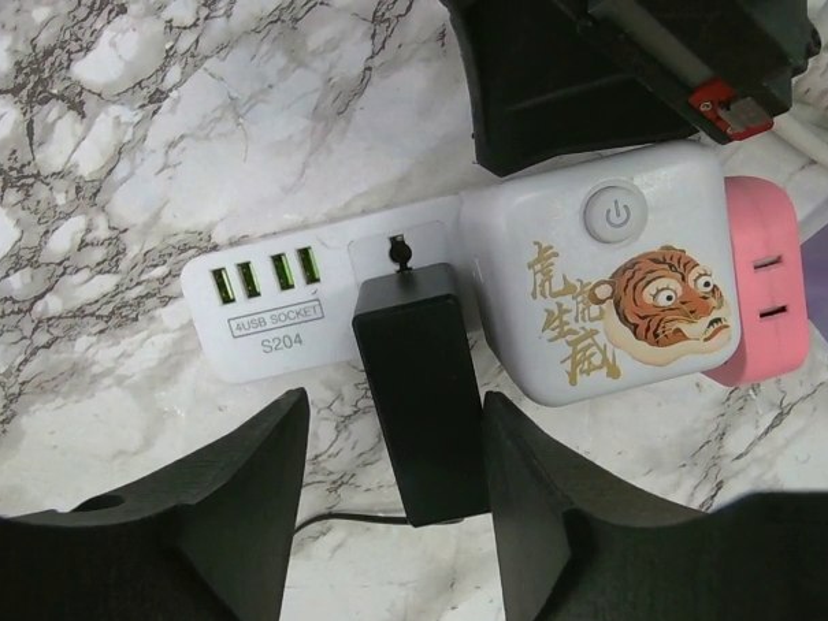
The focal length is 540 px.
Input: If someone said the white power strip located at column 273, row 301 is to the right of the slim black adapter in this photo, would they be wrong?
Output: Yes.
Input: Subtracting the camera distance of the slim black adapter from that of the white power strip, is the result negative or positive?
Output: Positive.
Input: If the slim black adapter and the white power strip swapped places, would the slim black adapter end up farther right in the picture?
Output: No.
